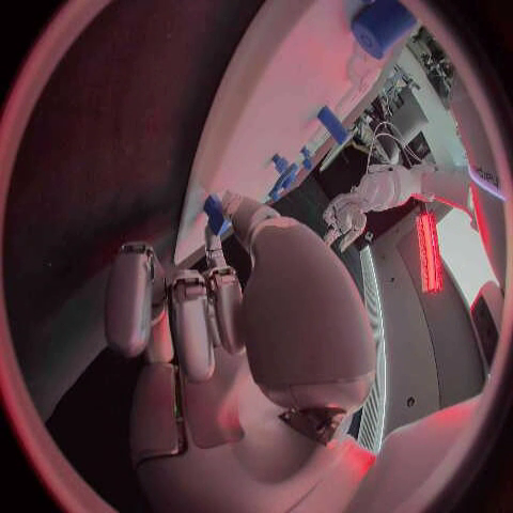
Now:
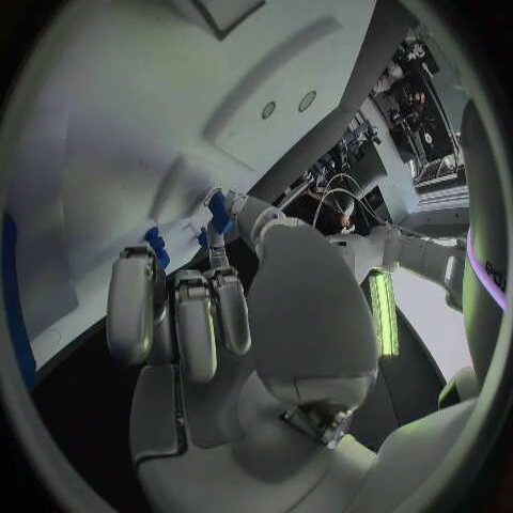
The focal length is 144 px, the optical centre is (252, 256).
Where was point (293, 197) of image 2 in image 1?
[338, 150]
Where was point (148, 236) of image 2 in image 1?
[303, 149]
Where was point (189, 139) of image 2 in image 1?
[333, 108]
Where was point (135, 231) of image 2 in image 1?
[303, 143]
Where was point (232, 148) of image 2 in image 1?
[341, 112]
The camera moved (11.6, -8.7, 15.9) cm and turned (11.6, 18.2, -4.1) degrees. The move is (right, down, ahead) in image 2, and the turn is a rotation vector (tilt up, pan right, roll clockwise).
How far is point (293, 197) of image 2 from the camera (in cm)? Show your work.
Match in image 1: (338, 150)
Lens distortion: too large to triangulate
Depth by eye ≈ 140.0 cm
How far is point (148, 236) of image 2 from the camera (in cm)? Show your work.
Match in image 1: (303, 149)
Lens distortion: too large to triangulate
Depth by eye ≈ 10.8 cm
